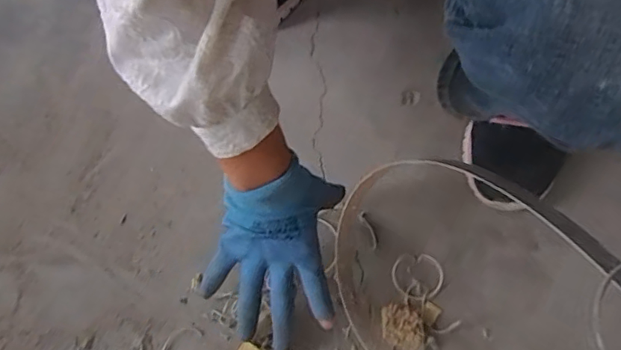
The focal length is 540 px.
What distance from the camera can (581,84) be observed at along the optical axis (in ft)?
0.79

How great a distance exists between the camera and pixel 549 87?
25.3 centimetres

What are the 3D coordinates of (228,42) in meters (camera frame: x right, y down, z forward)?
(-0.056, -0.090, 0.361)

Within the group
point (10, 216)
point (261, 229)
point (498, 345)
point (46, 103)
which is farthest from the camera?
point (46, 103)

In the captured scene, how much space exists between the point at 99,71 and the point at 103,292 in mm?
285

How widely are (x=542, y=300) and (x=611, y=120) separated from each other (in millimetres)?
347

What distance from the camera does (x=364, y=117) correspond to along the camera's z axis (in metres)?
0.65

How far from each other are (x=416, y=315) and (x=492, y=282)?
0.295 ft

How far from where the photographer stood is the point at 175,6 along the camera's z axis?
1.068 feet

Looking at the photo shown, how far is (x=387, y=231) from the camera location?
58.1cm

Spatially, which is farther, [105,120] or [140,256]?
[105,120]

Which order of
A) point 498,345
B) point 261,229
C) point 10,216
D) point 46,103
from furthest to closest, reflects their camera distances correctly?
point 46,103, point 10,216, point 498,345, point 261,229

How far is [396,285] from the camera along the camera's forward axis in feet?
1.86

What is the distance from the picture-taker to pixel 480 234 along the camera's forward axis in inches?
23.23

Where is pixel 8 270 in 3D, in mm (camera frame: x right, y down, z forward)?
(-332, 105, 586)

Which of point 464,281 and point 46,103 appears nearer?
point 464,281

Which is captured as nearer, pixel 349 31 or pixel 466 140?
pixel 466 140

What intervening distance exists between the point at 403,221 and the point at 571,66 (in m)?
0.36

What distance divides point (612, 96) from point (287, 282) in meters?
0.35

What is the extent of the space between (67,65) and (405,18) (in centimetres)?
45.0

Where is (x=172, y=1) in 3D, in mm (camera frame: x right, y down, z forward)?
(-84, -106, 323)

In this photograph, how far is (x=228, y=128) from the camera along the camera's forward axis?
413 millimetres

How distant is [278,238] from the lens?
49.5cm
